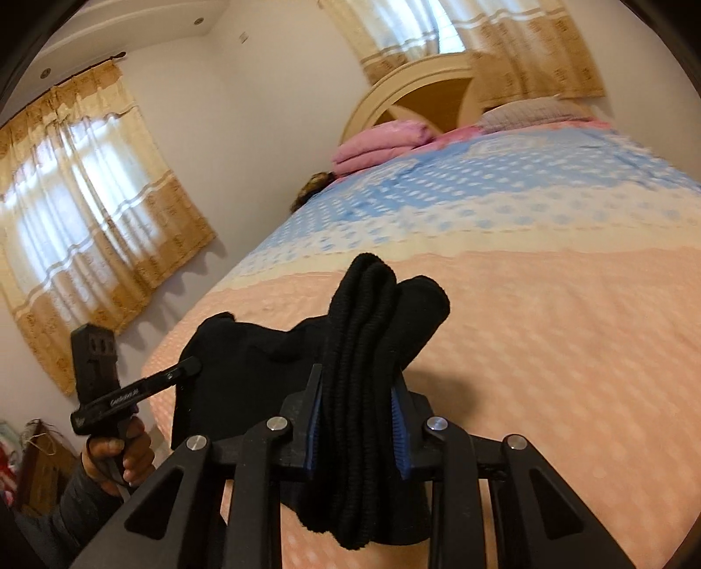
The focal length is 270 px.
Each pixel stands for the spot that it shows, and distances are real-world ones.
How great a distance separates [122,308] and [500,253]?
1.867 metres

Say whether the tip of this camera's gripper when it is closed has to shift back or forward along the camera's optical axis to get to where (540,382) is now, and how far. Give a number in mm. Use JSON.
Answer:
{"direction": "forward", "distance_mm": 27}

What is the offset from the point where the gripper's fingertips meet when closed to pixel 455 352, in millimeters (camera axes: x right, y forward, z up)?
(90, 92, -9)

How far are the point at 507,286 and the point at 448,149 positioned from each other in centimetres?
102.7

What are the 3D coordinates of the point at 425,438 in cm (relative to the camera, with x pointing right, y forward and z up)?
(2.3, 7.3, -4.2)

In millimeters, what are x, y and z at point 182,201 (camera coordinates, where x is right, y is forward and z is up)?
(-1182, 1500, 695)

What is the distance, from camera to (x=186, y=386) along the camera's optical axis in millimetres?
239

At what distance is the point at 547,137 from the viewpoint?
63.9 cm

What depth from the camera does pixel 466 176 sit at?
1.974ft

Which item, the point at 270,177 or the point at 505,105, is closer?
the point at 505,105

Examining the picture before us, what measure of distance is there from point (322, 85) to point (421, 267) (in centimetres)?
208.5

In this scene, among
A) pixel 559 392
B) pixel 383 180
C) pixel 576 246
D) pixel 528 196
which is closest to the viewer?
pixel 559 392

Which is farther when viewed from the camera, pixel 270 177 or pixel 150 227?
pixel 270 177

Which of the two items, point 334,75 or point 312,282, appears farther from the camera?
point 334,75

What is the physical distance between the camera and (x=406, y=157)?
3.792 ft

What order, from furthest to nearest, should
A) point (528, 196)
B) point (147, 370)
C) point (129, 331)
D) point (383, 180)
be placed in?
point (129, 331) → point (383, 180) → point (147, 370) → point (528, 196)

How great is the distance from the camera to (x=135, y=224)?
1.257 m

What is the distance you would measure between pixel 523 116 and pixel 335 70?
1.395m

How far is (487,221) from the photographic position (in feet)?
1.245

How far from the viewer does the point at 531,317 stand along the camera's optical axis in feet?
0.664

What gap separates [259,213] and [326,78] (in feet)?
4.166

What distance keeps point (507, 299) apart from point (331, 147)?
218.2cm

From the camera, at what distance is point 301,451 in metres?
0.068

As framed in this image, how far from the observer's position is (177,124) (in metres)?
1.418

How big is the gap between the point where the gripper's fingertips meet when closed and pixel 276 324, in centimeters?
32.5

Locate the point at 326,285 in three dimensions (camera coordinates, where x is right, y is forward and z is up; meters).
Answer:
(-0.044, 0.452, 0.027)

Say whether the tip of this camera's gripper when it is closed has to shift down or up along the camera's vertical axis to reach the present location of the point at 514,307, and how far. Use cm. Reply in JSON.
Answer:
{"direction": "up", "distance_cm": 3.0}
